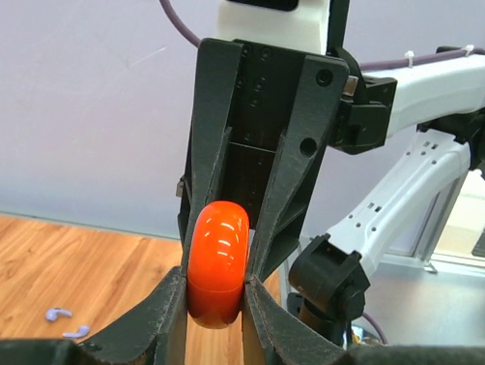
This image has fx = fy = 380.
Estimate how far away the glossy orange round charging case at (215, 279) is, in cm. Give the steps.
Real size ~ 4.5 cm
Edges: (209, 328), (225, 202)
Size in the image = sqrt((225 - 209)**2 + (328 - 202)**2) = 127 px
Distance from the camera = focal length * real size / size in the image = 380 * 4.5 / 127 = 13.5 cm
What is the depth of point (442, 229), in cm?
74.1
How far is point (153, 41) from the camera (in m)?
0.655
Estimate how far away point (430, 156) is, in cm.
44.4
